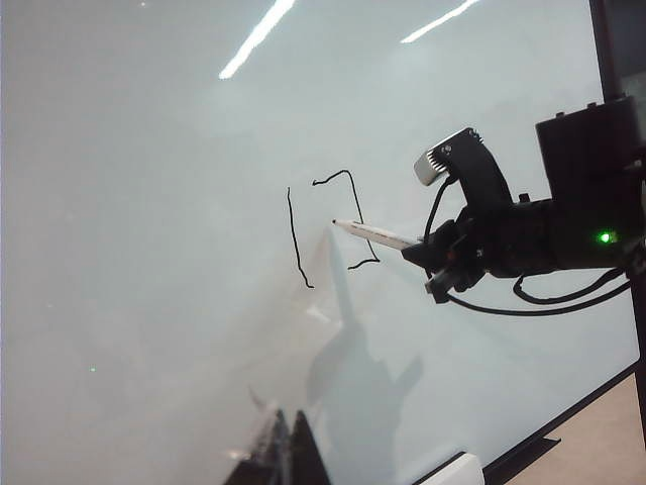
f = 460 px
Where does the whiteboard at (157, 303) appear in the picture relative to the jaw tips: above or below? above
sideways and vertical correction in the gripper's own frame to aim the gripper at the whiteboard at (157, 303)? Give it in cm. left by 17 / down by 20
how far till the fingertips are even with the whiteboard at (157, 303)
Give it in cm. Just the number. 31
